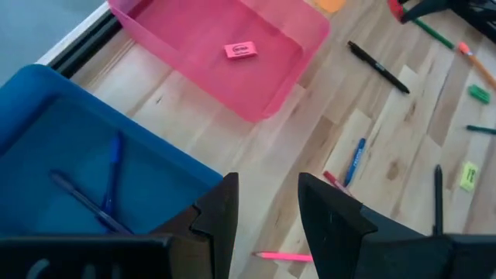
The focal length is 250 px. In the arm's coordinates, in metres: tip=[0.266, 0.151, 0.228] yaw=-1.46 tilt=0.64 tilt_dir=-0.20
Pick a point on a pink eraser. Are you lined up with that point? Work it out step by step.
Pink eraser: pixel (238, 50)
Going straight down, the gripper lands at: (219, 200)
Error right in the image ≈ 0.023 m
Error up in the image ≈ 0.228 m
Image right, in the arm's axes = (cos(yaw), sin(yaw)) = (cos(-1.46), sin(-1.46)) = (0.111, -0.994)
Image up, in the arm's axes = (-sin(yaw), cos(yaw)) = (0.994, 0.111)
Move = error right · image right + error up · image up = 0.023 · (0.111, -0.994) + 0.228 · (0.994, 0.111) = (0.229, 0.002) m
Goal = tip + move = (0.266, 0.151) + (0.229, 0.002) = (0.495, 0.153) m
Length of the move = √(0.229² + 0.002²) = 0.229 m
Lined up (within 0.02 m)? 0.229 ≥ 0.02, so no
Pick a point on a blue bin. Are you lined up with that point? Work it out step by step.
Blue bin: pixel (60, 125)
Going straight down, the gripper lands at: (219, 200)
Error right in the image ≈ -0.202 m
Error up in the image ≈ 0.092 m
Image right, in the arm's axes = (cos(yaw), sin(yaw)) = (cos(-1.46), sin(-1.46)) = (0.111, -0.994)
Image up, in the arm's axes = (-sin(yaw), cos(yaw)) = (0.994, 0.111)
Move = error right · image right + error up · image up = -0.202 · (0.111, -0.994) + 0.092 · (0.994, 0.111) = (0.069, 0.211) m
Goal = tip + move = (0.266, 0.151) + (0.069, 0.211) = (0.335, 0.362) m
Length of the move = √(0.069² + 0.211²) = 0.222 m
Lined up (within 0.02 m)? 0.222 ≥ 0.02, so no
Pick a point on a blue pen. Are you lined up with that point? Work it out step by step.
Blue pen: pixel (359, 151)
Going straight down, the gripper lands at: (219, 200)
Error right in the image ≈ 0.223 m
Error up in the image ≈ 0.077 m
Image right, in the arm's axes = (cos(yaw), sin(yaw)) = (cos(-1.46), sin(-1.46)) = (0.111, -0.994)
Image up, in the arm's axes = (-sin(yaw), cos(yaw)) = (0.994, 0.111)
Move = error right · image right + error up · image up = 0.223 · (0.111, -0.994) + 0.077 · (0.994, 0.111) = (0.101, -0.213) m
Goal = tip + move = (0.266, 0.151) + (0.101, -0.213) = (0.367, -0.062) m
Length of the move = √(0.101² + (-0.213)²) = 0.236 m
Lined up (within 0.02 m)? 0.236 ≥ 0.02, so no
